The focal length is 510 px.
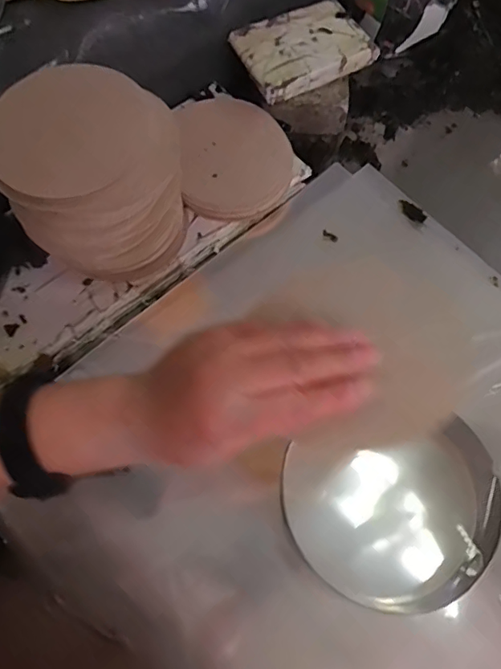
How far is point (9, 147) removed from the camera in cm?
47.6

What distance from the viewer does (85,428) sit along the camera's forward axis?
1.034 ft

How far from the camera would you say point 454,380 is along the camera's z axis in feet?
1.650

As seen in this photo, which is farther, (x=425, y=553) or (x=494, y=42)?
(x=494, y=42)

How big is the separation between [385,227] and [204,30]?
0.310m

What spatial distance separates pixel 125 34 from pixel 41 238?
0.250 m

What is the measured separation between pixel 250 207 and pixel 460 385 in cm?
28.8

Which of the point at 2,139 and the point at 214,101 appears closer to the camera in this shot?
the point at 2,139

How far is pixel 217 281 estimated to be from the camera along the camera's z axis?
0.550 m

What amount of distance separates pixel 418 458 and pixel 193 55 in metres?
0.516

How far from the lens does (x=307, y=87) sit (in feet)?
1.913

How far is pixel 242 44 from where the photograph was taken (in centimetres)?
58.4

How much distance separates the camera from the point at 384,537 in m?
0.441

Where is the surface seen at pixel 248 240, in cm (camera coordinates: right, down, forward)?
(-0.2, -10.6, 58.0)

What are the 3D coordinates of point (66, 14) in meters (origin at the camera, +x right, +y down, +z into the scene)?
(-0.187, -0.324, 0.522)

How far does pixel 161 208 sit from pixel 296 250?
161mm

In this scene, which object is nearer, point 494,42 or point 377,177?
point 377,177

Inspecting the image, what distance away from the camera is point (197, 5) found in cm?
58.0

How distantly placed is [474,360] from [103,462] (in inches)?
14.63

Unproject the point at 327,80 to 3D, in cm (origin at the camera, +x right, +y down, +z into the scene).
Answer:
(9.0, -29.4, 58.9)

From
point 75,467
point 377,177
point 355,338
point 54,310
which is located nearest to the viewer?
point 355,338

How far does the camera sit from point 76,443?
315 mm

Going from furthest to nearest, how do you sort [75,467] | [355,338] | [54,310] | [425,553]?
[54,310], [425,553], [75,467], [355,338]
